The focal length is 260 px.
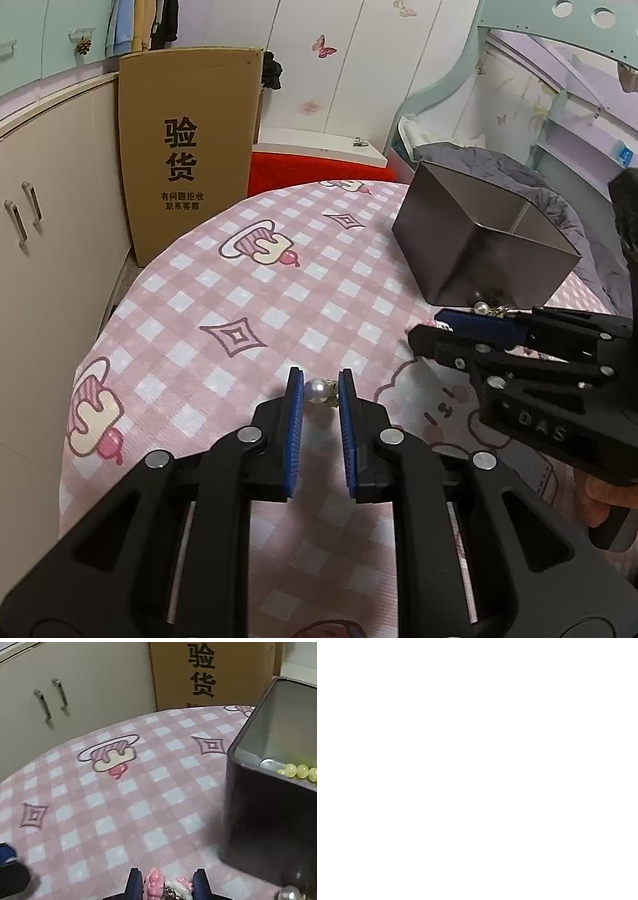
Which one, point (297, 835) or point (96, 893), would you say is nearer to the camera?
point (297, 835)

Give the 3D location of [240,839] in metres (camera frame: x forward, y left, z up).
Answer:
(0.107, -0.036, -0.029)

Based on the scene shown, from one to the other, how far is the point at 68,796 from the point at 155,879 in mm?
92

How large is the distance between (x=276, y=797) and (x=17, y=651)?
67.9 centimetres

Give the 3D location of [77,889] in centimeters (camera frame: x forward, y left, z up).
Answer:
(12.4, 4.4, -6.2)

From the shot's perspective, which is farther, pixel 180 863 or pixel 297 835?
pixel 180 863

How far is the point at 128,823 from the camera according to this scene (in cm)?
15.5

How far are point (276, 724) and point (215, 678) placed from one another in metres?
0.843

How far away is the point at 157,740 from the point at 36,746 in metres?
0.574

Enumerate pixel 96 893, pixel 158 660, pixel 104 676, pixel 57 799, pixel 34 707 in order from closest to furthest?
1. pixel 96 893
2. pixel 57 799
3. pixel 34 707
4. pixel 104 676
5. pixel 158 660

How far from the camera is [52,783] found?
193mm

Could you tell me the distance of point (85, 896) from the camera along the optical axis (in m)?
0.121

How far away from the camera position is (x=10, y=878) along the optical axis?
105 mm

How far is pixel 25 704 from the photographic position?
0.606m

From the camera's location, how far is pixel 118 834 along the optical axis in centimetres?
14.9

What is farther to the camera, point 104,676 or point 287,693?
point 104,676

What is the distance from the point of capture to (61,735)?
29.42 inches

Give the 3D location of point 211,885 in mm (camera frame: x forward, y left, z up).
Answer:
(119, -26, -56)

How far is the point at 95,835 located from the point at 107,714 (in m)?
0.809

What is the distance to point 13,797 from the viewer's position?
187 mm

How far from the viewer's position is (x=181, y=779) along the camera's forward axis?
0.178 m

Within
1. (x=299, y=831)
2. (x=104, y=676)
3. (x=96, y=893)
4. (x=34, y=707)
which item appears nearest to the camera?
(x=299, y=831)

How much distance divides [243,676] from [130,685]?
1.380 feet
